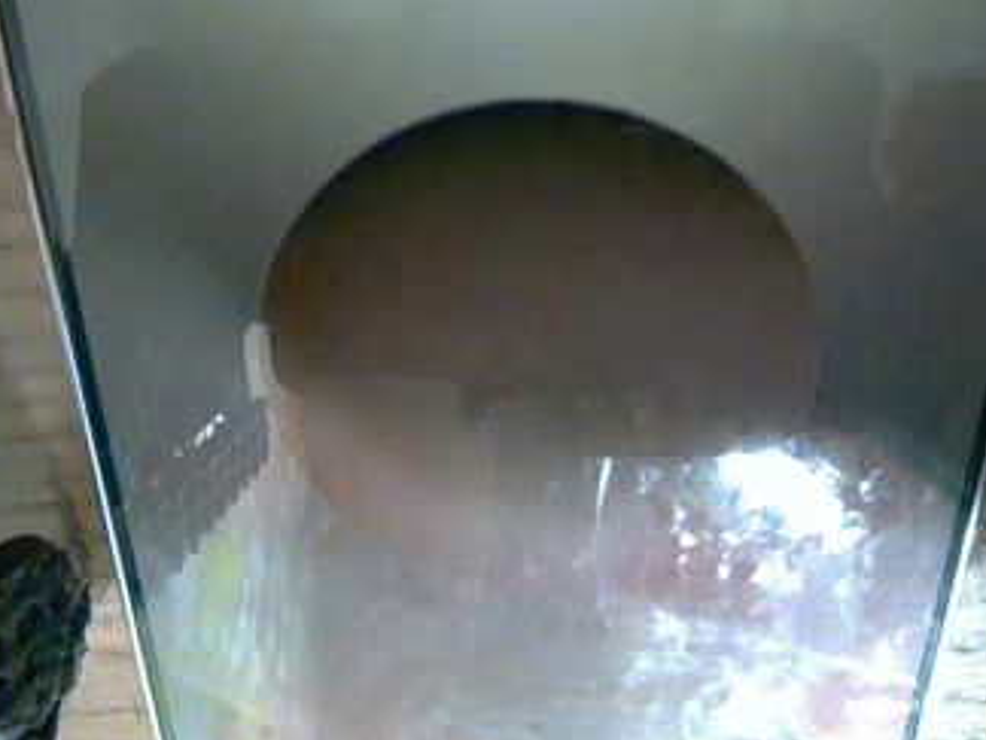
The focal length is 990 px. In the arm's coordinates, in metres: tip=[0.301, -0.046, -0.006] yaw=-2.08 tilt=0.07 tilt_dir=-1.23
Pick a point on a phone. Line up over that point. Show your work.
Phone: pixel (552, 16)
Going straight down, the gripper lands at: (543, 571)
Offset right in the image ~ 0.001 m
Offset up in the image ~ 0.056 m
Image right, in the arm's axes = (cos(yaw), sin(yaw)) = (cos(-2.08), sin(-2.08)) = (-0.487, -0.873)
Image up, in the arm's axes = (-sin(yaw), cos(yaw)) = (0.873, -0.487)
Move = offset right * image right + offset up * image up = 0.001 * (-0.487, -0.873) + 0.056 * (0.873, -0.487) = (0.048, -0.028) m
Goal = tip + move = (0.301, -0.046) + (0.048, -0.028) = (0.349, -0.074) m
Length of the move = sqrt(0.048**2 + (-0.028)**2) = 0.056 m
Lined up to begin with (within 0.02 m)? 0.056 >= 0.02, so no
